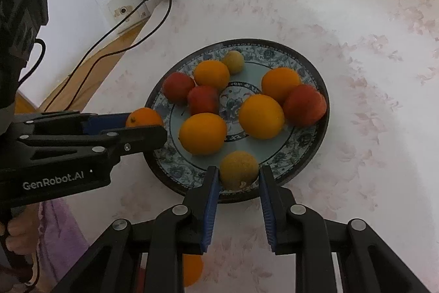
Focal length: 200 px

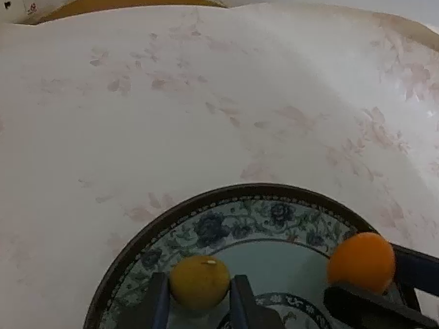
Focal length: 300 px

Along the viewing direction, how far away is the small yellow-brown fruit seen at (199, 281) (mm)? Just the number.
113
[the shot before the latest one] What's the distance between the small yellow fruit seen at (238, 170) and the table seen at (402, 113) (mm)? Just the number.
171
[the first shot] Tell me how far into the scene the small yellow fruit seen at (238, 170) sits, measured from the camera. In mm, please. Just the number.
108
